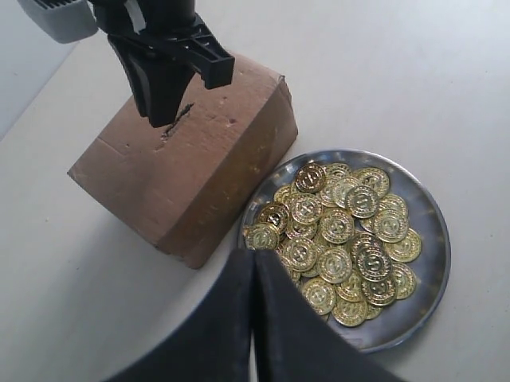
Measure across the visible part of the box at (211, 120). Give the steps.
True span ≈ 19.3 cm
Edges: (129, 226), (256, 64)
Span in pixels = √((256 - 129)² + (226 - 64)²) = 206 px
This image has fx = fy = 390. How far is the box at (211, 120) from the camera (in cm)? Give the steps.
Depth = focal length × true span / span in pixels = 390 × 19.3 / 206 = 36.5 cm
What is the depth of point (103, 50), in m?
0.604
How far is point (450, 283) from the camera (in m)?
0.360
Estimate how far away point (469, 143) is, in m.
0.405
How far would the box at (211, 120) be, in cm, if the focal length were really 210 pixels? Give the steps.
Depth = focal length × true span / span in pixels = 210 × 19.3 / 206 = 19.7 cm
